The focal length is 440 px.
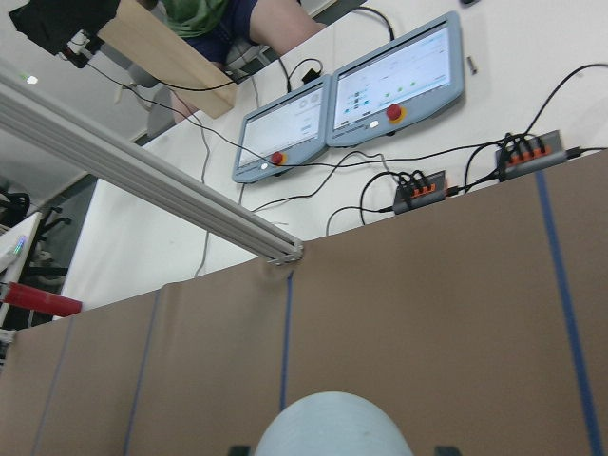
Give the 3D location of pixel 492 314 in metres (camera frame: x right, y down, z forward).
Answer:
(0.222, 0.105, 0.520)

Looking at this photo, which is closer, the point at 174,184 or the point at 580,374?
the point at 580,374

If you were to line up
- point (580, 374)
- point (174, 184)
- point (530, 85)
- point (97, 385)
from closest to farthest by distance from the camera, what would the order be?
point (580, 374) < point (174, 184) < point (530, 85) < point (97, 385)

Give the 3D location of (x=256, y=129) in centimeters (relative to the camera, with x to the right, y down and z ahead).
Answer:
(-12.9, -25.4, 115.1)

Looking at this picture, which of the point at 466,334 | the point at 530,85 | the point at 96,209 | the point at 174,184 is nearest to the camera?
the point at 466,334

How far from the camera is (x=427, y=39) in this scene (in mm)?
874

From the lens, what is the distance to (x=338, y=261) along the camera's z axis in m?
0.700

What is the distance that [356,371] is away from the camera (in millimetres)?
603

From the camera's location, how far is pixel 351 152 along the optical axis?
0.925 metres

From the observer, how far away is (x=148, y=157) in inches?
21.24

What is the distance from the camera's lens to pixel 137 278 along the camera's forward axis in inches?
50.82

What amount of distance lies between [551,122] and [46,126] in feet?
2.264

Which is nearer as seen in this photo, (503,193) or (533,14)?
(503,193)

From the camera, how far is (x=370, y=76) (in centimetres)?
94.2

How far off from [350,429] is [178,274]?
108.1 centimetres

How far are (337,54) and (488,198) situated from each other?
66.8 centimetres

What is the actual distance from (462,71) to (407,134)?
5.70 inches

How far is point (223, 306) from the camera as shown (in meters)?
0.835

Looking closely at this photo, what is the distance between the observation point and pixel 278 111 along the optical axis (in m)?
1.119

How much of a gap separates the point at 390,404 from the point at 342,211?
0.413 m

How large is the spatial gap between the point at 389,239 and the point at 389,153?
26.4cm

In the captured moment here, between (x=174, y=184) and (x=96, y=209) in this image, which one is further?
(x=96, y=209)

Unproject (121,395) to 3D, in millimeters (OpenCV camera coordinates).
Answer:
(-390, 359, 931)
